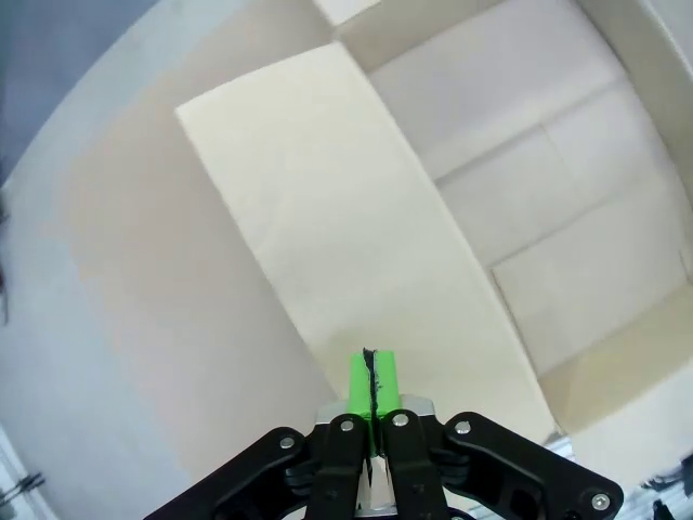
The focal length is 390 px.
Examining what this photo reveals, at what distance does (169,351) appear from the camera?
0.454 metres

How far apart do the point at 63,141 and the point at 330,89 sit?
1955 mm

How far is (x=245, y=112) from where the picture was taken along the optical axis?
0.747 ft

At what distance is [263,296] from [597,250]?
1.132ft

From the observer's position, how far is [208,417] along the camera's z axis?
0.456m

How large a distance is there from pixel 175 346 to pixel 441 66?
43.5 cm

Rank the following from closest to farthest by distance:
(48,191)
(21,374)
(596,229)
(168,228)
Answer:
(596,229) → (168,228) → (48,191) → (21,374)

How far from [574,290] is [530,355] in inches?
3.08

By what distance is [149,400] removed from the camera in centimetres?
47.8

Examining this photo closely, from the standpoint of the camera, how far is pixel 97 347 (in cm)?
162.1

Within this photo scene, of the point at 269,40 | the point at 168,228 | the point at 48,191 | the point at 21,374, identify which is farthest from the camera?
the point at 21,374

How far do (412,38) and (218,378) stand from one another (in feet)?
1.395

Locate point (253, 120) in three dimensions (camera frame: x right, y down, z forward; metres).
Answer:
(-0.056, -0.090, 0.229)

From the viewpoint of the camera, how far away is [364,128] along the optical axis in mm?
254

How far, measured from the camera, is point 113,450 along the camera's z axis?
5.639 ft

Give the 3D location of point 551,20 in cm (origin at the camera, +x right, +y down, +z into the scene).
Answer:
(21.1, -24.8, 30.2)

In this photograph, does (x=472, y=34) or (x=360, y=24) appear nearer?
(x=360, y=24)

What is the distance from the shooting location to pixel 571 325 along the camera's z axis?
0.341m

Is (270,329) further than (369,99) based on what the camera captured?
Yes

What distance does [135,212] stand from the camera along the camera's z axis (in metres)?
0.436

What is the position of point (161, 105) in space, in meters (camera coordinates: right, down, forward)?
(-0.218, -0.190, 0.408)

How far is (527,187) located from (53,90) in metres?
2.259

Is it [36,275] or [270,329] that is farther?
[36,275]
